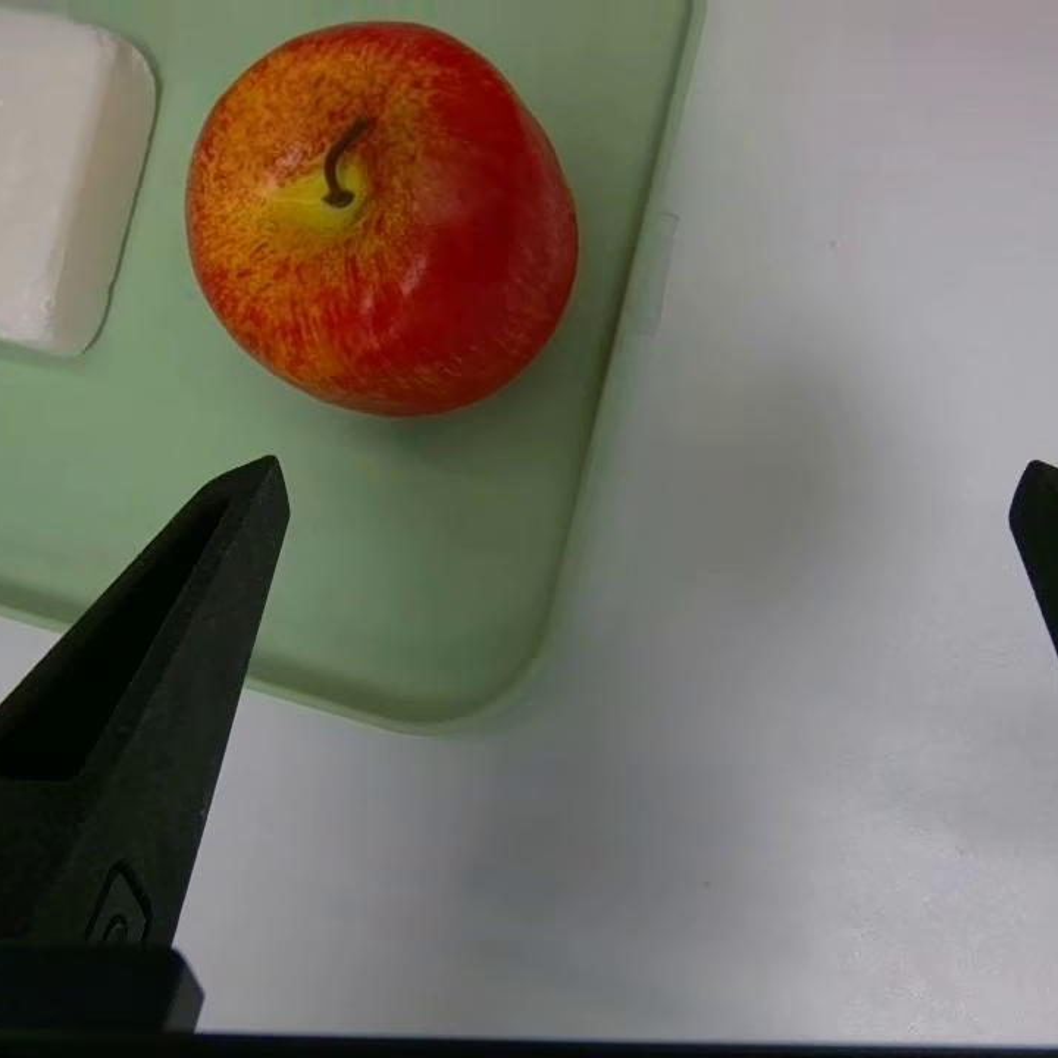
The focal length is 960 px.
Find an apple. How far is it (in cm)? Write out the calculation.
Pixel: (384, 222)
Endpoints: (261, 57), (498, 388)
Apparent size = √((498 - 261)² + (388 - 57)²) = 407 px
Physical size ≈ 8.0 cm
Distance = focal length · physical size / apparent size = 960 · 8.0 / 407 = 18.9 cm
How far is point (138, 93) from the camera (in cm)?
25.7
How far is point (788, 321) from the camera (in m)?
0.234
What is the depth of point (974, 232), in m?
0.227
